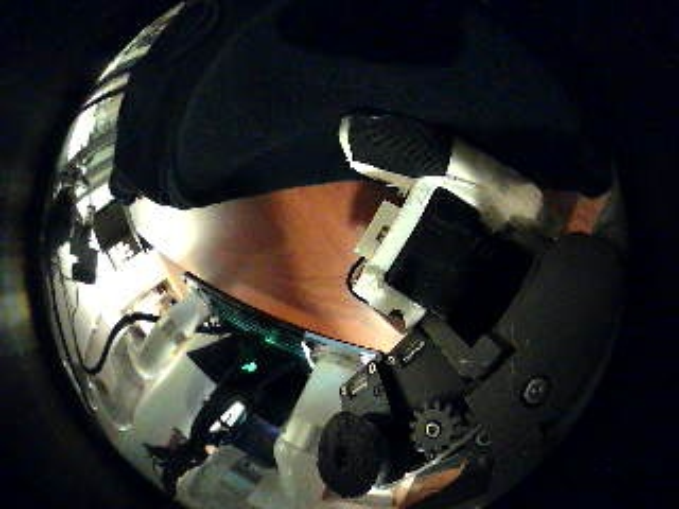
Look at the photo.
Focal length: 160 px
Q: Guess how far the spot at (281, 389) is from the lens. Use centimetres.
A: 31 centimetres
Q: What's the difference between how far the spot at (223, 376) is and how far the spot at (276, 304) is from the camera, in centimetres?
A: 17 centimetres
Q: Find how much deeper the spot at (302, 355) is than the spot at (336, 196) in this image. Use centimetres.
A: 25 centimetres
